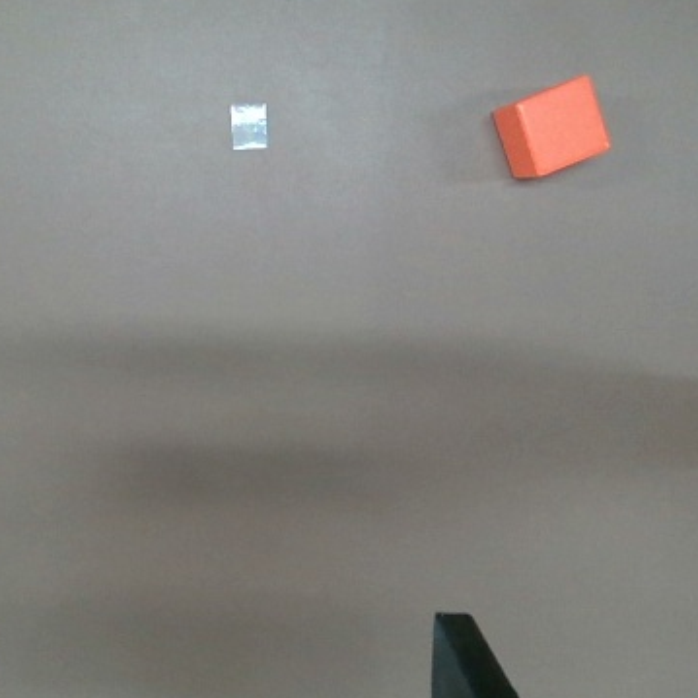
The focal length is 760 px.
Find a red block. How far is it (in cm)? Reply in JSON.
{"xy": [551, 131], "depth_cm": 47.5}
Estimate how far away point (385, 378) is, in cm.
55.1
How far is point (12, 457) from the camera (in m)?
0.559
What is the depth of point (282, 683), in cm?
59.5
